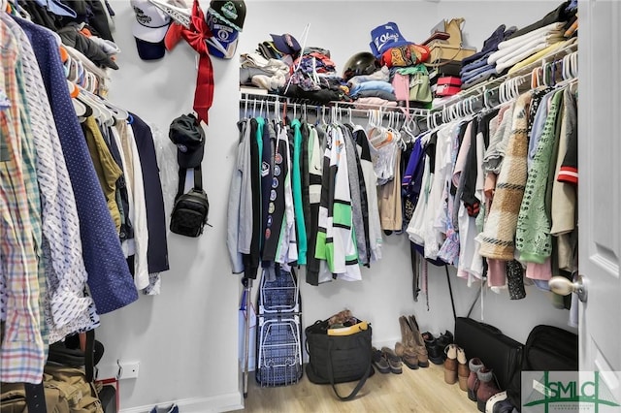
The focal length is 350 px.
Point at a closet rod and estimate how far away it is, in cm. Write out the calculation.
Position in the image: (327, 106)
Edge pixels: (240, 98), (428, 113)
Span in pixels = sqrt((428 - 240)**2 + (113 - 98)**2) = 189 px
Actual span ~ 128.5 cm
Depth = focal length * actual span / span in pixels = 350 * 128.5 / 189 = 238.0 cm
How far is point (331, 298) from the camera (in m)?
2.740
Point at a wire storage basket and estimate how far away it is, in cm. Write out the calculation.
Position in the image: (278, 330)
Edge pixels: (277, 385), (279, 268)
Span in pixels = sqrt((279 - 277)**2 + (385 - 268)**2) = 117 px
Actual span ~ 82.5 cm
Depth = focal length * actual span / span in pixels = 350 * 82.5 / 117 = 246.8 cm
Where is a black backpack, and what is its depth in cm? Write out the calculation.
Position in the image: (189, 206)
Edge pixels: (187, 236), (194, 168)
Span in pixels = sqrt((194 - 187)**2 + (236 - 168)**2) = 68 px
Actual span ~ 35.1 cm
Depth = focal length * actual span / span in pixels = 350 * 35.1 / 68 = 180.7 cm
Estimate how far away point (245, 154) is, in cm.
199.7
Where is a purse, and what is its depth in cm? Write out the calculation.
Position in the image: (339, 356)
Edge pixels: (304, 331), (369, 376)
Span in pixels = sqrt((369 - 304)**2 + (376 - 331)**2) = 79 px
Actual span ~ 52.3 cm
Depth = focal length * actual span / span in pixels = 350 * 52.3 / 79 = 231.7 cm
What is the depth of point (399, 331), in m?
2.842
